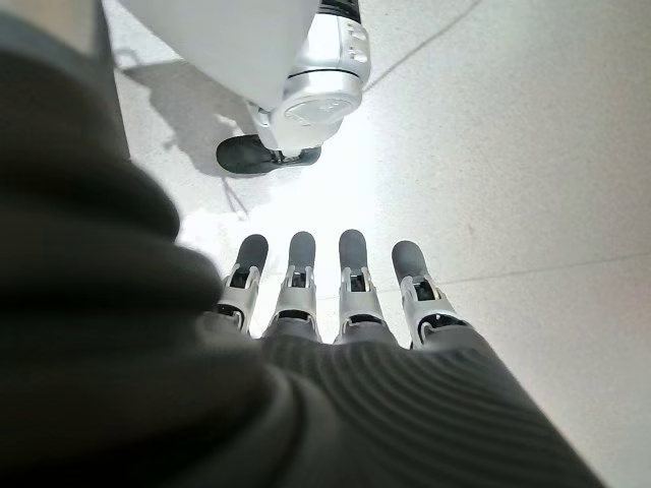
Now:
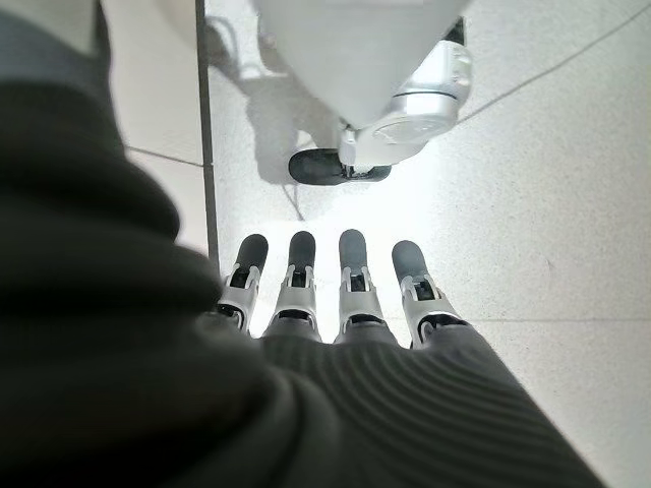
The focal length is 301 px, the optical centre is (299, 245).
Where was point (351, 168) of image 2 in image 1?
[280, 153]
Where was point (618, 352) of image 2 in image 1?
[535, 298]
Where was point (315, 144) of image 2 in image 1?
[242, 131]
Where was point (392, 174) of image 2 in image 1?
[321, 156]
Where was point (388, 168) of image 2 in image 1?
[317, 150]
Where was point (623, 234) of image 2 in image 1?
[528, 194]
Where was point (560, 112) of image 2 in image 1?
[468, 86]
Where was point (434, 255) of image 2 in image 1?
[371, 232]
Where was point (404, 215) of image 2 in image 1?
[338, 195]
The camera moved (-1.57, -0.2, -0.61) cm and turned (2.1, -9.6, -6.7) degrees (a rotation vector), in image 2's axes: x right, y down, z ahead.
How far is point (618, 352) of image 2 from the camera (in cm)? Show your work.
Match in image 1: (535, 298)
Lens distortion: too large to triangulate
Depth ≈ 48.2 cm
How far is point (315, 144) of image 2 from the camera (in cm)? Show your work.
Match in image 1: (242, 131)
Lens distortion: small
With the camera's turn undone = (242, 131) rotated by (-2.1, 9.6, 6.7) degrees = (306, 142)
Parallax in x = 306 − 315 = -9 px, too small to triangulate
Depth ≈ 50.3 cm
